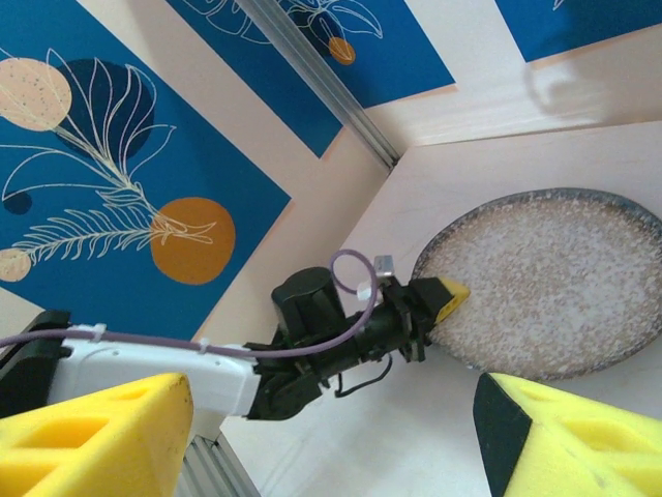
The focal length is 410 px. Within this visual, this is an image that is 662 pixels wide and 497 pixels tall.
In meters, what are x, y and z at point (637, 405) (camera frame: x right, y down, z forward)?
(0.277, 0.141, 0.361)

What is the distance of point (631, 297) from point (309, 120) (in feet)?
2.153

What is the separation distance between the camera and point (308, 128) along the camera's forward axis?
858 millimetres

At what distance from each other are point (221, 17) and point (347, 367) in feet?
2.155

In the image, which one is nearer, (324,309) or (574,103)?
(324,309)

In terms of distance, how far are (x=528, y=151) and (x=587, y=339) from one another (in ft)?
1.192

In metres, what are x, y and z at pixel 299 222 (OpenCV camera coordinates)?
(-0.063, -0.056, 0.867)

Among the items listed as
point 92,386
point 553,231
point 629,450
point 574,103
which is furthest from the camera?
point 574,103

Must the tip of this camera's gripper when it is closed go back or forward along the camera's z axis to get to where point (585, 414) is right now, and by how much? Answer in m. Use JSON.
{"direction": "back", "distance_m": 0.022}

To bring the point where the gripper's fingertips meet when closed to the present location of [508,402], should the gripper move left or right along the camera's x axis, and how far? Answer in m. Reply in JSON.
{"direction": "right", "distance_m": 0.033}

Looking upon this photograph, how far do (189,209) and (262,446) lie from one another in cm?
42.6

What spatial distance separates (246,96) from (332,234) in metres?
0.337

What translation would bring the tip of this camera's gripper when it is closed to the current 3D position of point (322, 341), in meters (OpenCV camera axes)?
(-0.009, 0.065, 0.341)

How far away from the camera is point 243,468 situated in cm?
65.1

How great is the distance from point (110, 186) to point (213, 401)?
446 mm

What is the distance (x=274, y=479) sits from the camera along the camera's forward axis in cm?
59.2

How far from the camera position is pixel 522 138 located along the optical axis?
0.677 metres

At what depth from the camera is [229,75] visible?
2.477 feet

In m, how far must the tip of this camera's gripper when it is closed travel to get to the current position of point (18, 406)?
0.331

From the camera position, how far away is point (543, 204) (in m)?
0.514

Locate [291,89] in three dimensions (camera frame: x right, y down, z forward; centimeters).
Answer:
(-7.7, -32.3, 82.6)

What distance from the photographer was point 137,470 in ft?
0.231

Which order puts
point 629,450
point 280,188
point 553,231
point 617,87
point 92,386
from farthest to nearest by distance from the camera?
point 280,188 → point 617,87 → point 553,231 → point 92,386 → point 629,450

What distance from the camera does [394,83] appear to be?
763 mm

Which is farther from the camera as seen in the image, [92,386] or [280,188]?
[280,188]

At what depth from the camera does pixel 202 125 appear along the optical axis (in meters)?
0.739
